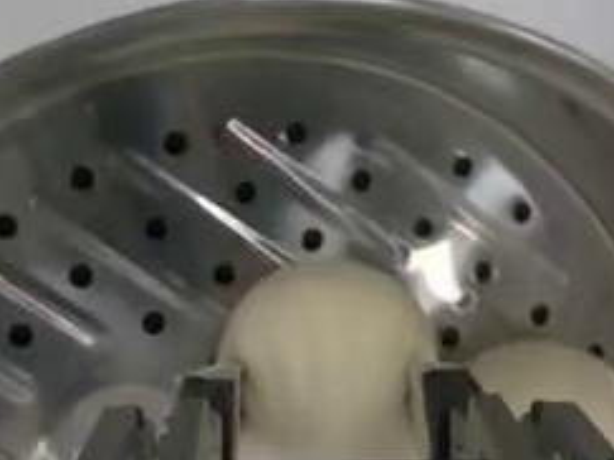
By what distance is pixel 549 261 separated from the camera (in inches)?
10.39

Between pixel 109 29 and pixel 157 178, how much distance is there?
0.08m

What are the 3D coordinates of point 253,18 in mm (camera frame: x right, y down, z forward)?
(-11, -43, 170)

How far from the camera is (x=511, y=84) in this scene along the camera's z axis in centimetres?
23.7

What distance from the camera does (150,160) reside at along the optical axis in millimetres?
233

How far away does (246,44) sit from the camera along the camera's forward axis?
0.23m

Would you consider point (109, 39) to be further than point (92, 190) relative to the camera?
No

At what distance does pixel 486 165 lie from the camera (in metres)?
0.26

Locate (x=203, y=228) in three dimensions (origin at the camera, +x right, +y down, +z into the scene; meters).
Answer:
(-0.030, 0.000, 0.239)

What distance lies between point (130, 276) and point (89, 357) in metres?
0.03

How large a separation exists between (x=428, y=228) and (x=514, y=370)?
0.158 feet

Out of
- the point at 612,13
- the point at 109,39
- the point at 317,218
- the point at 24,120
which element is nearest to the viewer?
the point at 109,39

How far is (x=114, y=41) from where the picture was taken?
0.16 metres

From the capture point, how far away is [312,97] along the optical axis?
240 mm

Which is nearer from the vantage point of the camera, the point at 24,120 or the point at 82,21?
the point at 24,120

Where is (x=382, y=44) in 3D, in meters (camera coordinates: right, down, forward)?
(0.020, -0.049, 0.222)

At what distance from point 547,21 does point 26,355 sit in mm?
298

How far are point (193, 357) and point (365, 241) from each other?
0.199 feet

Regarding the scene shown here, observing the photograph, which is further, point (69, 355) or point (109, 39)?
point (69, 355)

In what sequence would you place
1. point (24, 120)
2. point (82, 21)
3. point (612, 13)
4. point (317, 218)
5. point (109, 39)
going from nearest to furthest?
point (109, 39) → point (24, 120) → point (317, 218) → point (82, 21) → point (612, 13)

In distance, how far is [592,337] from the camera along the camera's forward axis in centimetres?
27.1

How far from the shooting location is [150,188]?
23.4 centimetres

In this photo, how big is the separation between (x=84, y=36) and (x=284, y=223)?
0.10 metres
